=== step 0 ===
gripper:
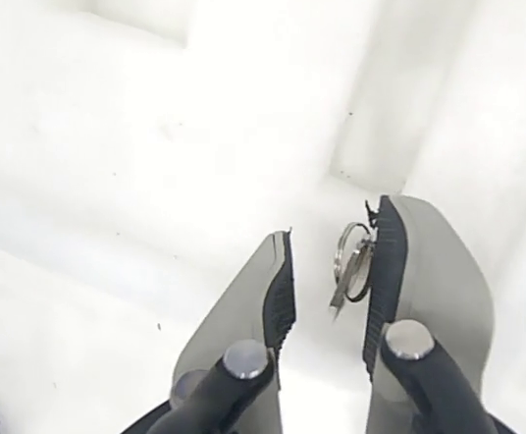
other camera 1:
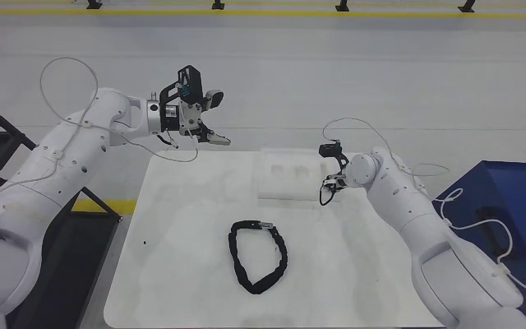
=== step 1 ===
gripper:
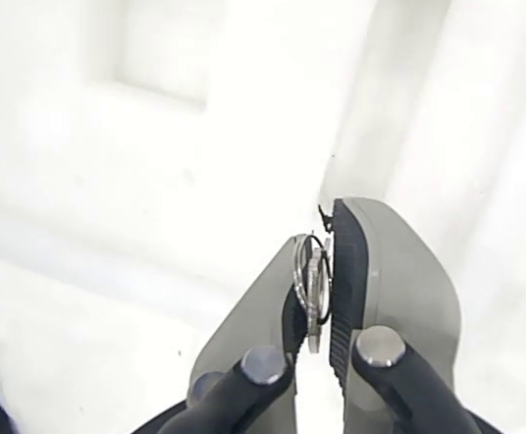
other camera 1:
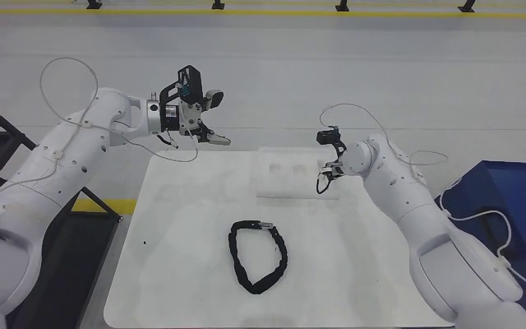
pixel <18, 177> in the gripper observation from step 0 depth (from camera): 20.3 cm
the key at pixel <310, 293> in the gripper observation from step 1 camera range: 10.5 cm
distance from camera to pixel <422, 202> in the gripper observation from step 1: 16.3 cm
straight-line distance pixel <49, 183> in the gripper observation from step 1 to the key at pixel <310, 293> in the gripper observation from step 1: 13.1 cm
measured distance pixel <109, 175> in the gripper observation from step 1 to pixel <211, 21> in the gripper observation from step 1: 6.8 cm
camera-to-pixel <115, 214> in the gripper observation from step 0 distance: 19.6 cm
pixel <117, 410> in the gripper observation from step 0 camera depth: 23.9 cm
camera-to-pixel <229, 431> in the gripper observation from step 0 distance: 7.7 cm
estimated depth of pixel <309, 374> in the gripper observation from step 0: 19.7 cm
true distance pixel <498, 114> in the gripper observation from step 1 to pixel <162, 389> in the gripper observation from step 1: 21.3 cm
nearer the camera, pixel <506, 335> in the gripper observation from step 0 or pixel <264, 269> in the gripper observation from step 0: Pixel <264, 269> in the gripper observation from step 0
